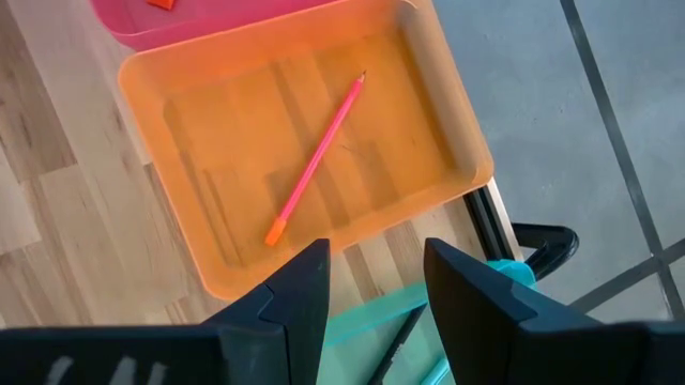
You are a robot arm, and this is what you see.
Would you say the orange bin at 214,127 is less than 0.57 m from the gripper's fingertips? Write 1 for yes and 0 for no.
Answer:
1
